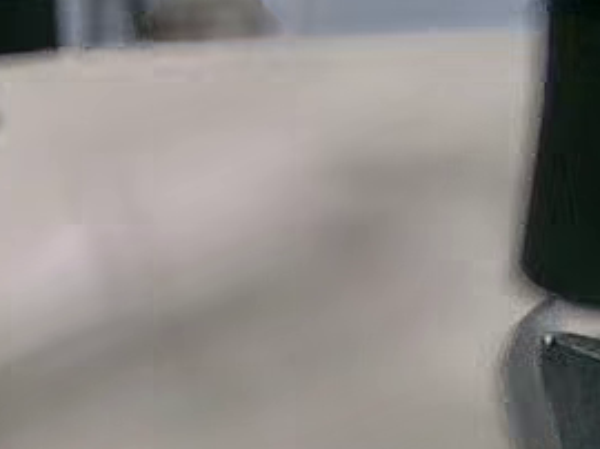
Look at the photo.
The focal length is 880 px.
Depth estimate for the surface at (501, 392), please.
~305 mm
Tell me the distance from the camera to the surface at (547, 70).
~341 mm
Given the surface at (570, 132) and the surface at (143, 407), return the one closer to the camera.
the surface at (143, 407)
Estimate the camera's range to the surface at (341, 381).
~302 mm
